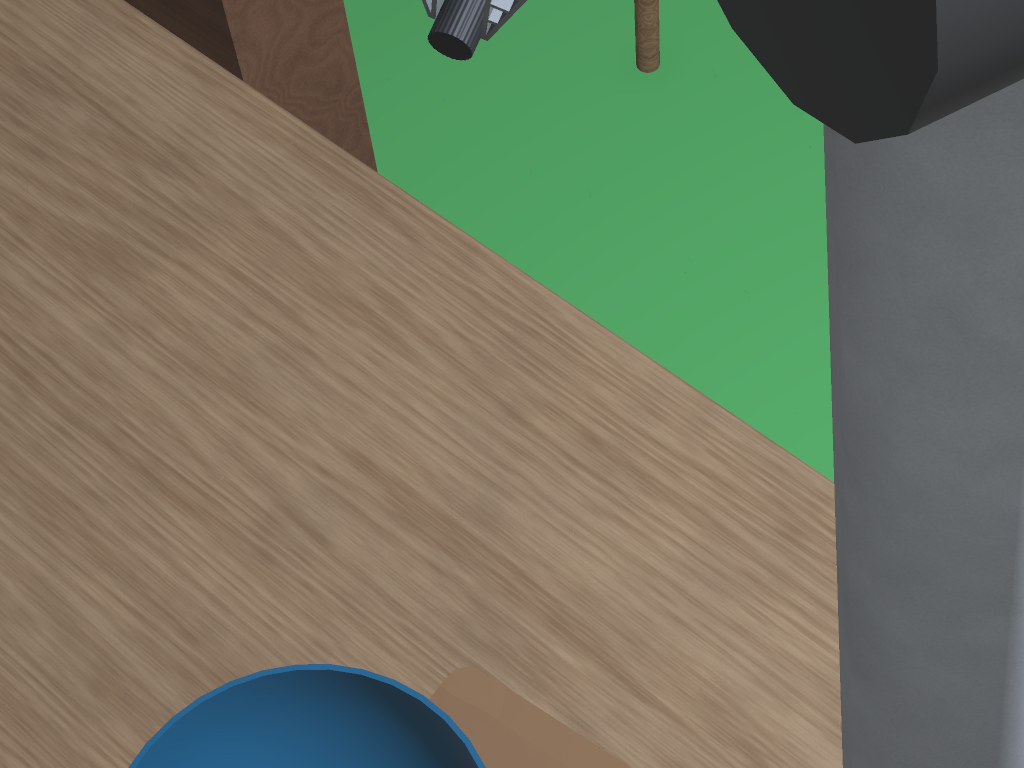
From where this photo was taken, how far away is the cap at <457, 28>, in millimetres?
847mm
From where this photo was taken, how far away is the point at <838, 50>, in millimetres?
394mm
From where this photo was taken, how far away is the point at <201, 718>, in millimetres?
1006mm
